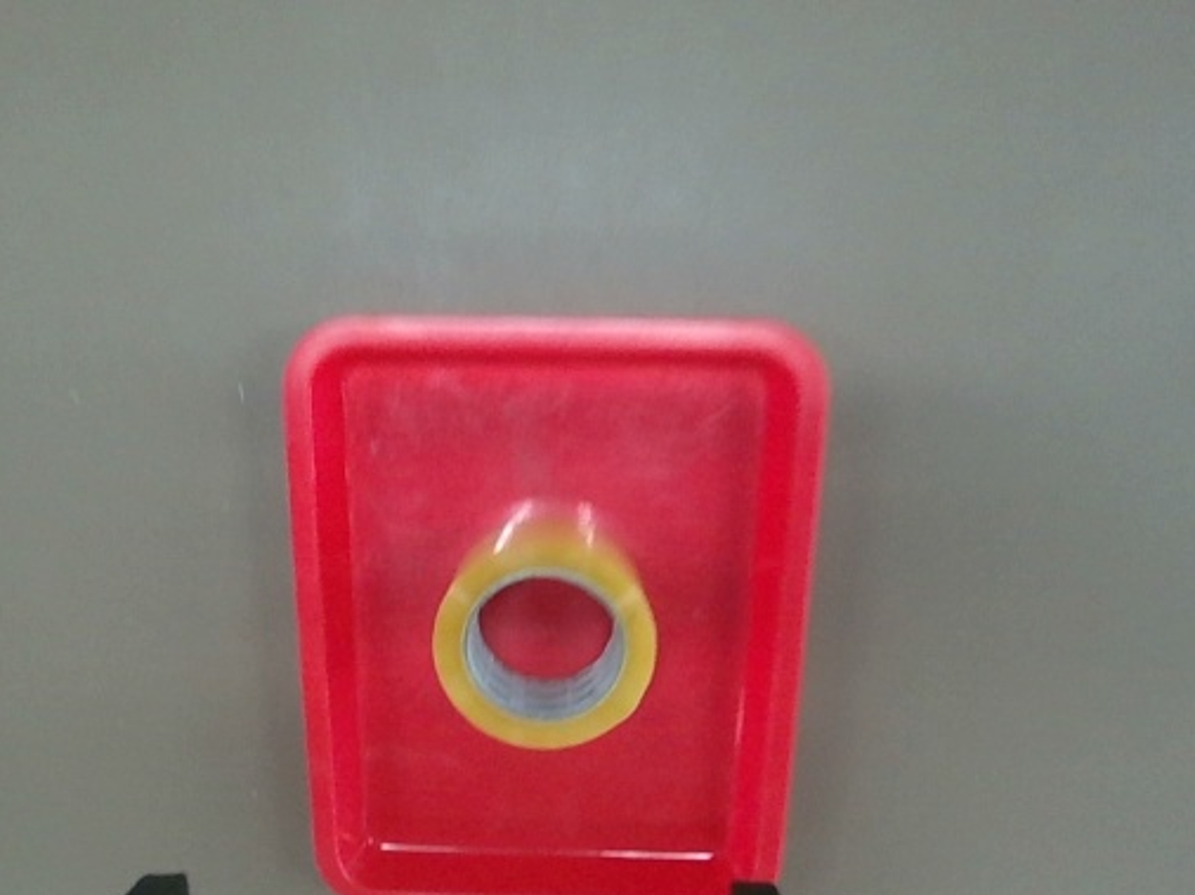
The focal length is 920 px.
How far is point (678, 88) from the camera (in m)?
0.429
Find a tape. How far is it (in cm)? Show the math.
Pixel: (525, 709)
Opposite edges: (494, 538), (594, 738)
Size in the image = √((594 − 494)² + (738 − 538)²) = 224 px
True size ≈ 11.6 cm
Distance = focal length × true size / size in the image = 920 × 11.6 / 224 = 47.6 cm
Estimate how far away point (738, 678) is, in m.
0.513
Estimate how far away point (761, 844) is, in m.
0.519
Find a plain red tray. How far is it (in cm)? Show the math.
Pixel: (431, 426)
Opposite edges: (301, 614), (804, 619)
Size in the image = √((804 − 301)² + (619 − 614)²) = 503 px
True size ≈ 26.5 cm
Distance = focal length × true size / size in the image = 920 × 26.5 / 503 = 48.5 cm
